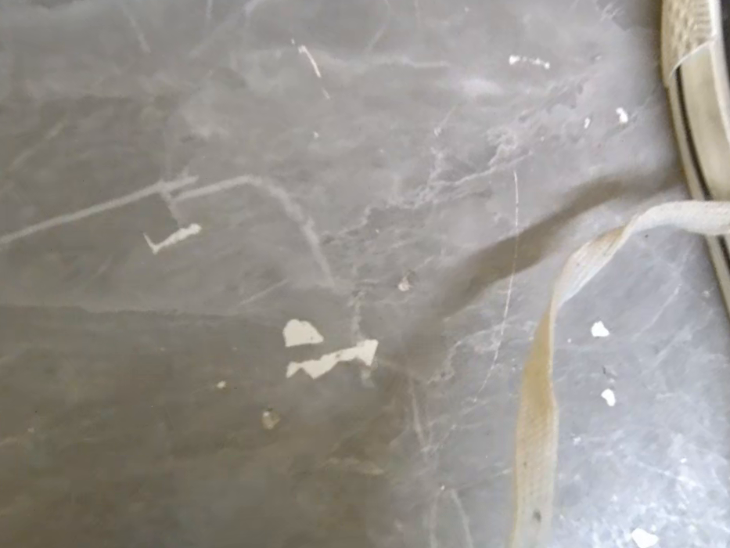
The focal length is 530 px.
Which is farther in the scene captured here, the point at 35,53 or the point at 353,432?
the point at 35,53

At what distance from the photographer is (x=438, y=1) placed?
154 mm

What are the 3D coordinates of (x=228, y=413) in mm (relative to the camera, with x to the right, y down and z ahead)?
(-33, 34, 145)

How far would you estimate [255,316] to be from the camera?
0.147 m

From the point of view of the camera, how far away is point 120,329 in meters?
0.150

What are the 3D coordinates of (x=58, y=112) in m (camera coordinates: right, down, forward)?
(-0.074, -0.037, 0.159)

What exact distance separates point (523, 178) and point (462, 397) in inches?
2.37

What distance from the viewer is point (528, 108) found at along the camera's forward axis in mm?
148

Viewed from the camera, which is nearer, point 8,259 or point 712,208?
point 712,208

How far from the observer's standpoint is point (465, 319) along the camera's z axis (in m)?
0.142

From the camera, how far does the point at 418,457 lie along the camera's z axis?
13.9cm

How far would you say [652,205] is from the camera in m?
0.140

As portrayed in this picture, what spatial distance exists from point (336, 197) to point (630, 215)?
84mm

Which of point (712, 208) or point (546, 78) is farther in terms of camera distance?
point (546, 78)

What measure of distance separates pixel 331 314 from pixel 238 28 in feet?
0.250

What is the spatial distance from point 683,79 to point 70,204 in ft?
0.534

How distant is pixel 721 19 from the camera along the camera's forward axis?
121 millimetres

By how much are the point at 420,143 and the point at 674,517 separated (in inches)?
4.83

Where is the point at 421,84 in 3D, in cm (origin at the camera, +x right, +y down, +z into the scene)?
(1.7, -4.9, 15.1)

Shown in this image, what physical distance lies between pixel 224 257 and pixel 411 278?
48 mm

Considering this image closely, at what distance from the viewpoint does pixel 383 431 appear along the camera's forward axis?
0.140 m
